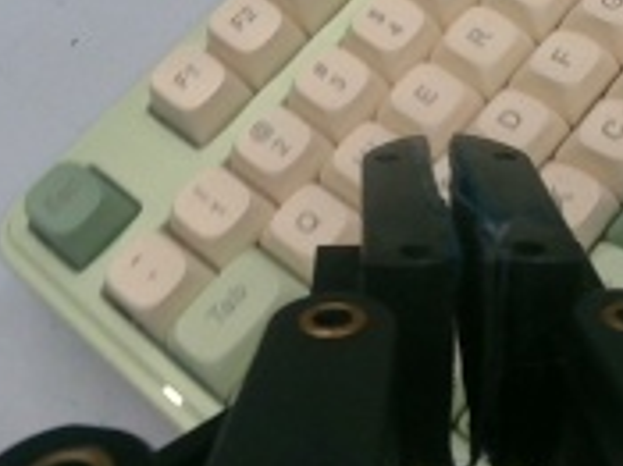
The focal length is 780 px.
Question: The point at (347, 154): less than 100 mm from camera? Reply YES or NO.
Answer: NO

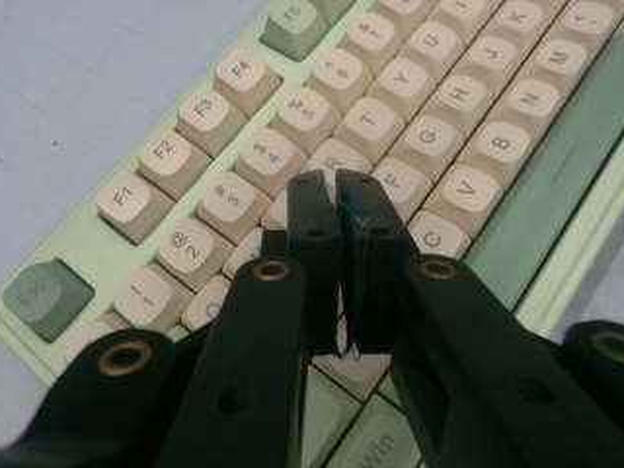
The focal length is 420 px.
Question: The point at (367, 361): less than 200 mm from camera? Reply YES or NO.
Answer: YES

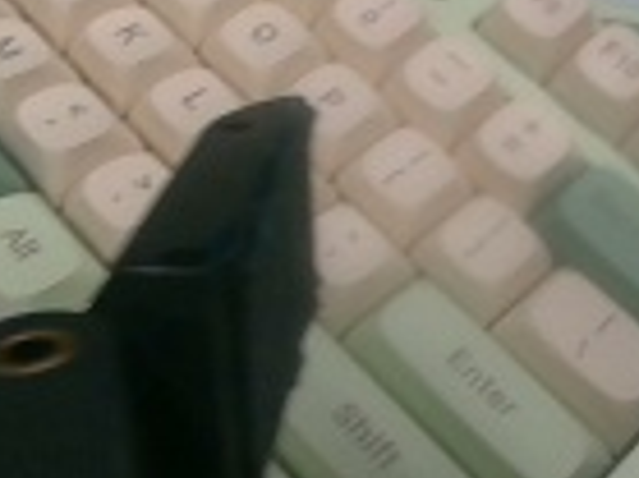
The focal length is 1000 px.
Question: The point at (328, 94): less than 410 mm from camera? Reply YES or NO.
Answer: YES

